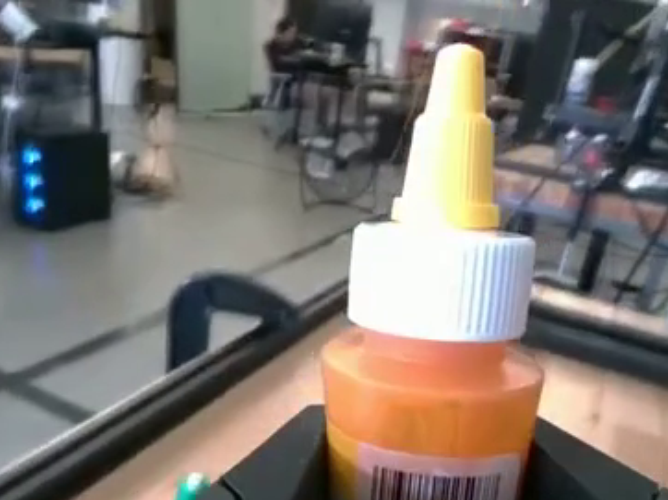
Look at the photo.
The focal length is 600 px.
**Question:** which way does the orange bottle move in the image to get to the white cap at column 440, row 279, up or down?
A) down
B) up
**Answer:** B) up

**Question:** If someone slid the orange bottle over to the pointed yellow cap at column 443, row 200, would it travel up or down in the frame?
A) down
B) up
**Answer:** B) up

